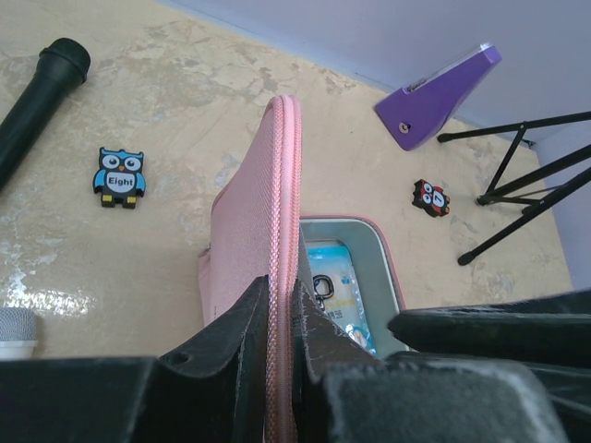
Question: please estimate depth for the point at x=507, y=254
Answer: Estimated at 70.0 cm.

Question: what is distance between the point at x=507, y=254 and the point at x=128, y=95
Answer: ~71.0 cm

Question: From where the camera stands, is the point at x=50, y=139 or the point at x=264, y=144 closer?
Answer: the point at x=264, y=144

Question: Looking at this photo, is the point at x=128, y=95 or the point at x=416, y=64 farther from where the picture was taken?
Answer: The point at x=416, y=64 is deeper.

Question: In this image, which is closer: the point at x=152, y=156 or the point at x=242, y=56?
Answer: It looks like the point at x=152, y=156 is nearer.

